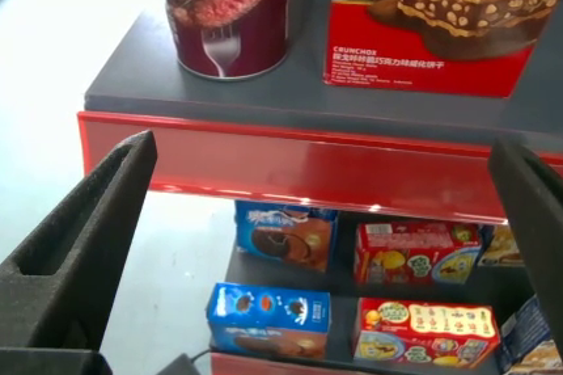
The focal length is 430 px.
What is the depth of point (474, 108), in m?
0.22
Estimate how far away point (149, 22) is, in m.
0.27
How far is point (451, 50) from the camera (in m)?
0.20
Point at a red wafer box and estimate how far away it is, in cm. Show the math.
Location: (409, 332)
Opposite edges: (355, 329), (499, 338)
Size in pixels = sqrt((499 - 355)^2 + (338 - 329)^2) = 144 px
Physical size: about 15.2 cm
Depth = focal length * physical size / size in pixels = 430 * 15.2 / 144 = 45.4 cm
